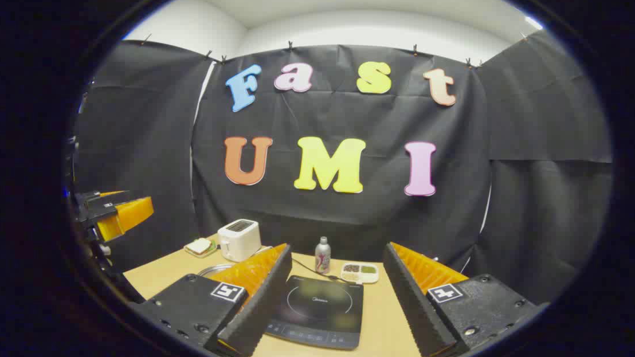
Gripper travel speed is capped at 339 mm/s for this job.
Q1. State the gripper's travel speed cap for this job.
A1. 339 mm/s

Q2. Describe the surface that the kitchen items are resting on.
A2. They are on a light wood-coloured table.

Q3. Can you tell how far pixel [320, 300] is from the camera (mm)?
A3. 464 millimeters.

Q4. How distant is pixel [302, 86] from the cooktop @ [317, 312] (mm)?
A4. 1213 millimeters.

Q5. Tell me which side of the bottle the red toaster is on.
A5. The toaster is white, not red, and it is to the left of the bottle.

Q6. Find the real distance, not the image one, between pixel [479, 186] and pixel [250, 110]. I need it in mm.
A6. 1420 millimeters.

Q7. Quick sanity check: pixel [220, 142] more than 500 millimeters out from the camera? Reply YES or NO.
A7. YES.

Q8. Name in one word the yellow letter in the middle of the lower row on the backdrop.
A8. M

